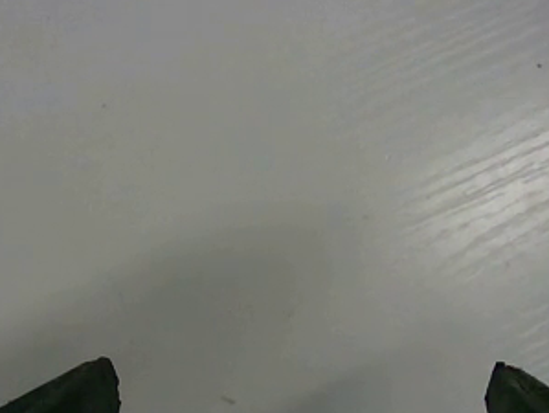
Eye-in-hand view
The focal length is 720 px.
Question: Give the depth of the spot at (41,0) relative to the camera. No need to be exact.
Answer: 24 cm

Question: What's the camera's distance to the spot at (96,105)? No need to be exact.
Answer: 23 cm

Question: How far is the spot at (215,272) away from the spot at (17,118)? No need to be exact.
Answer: 8 cm

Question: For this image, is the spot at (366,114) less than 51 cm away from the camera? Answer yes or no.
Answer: yes

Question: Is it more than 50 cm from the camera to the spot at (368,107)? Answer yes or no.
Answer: no

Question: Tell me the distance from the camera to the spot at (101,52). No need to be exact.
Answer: 24 cm

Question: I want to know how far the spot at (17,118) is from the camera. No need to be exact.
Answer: 24 cm

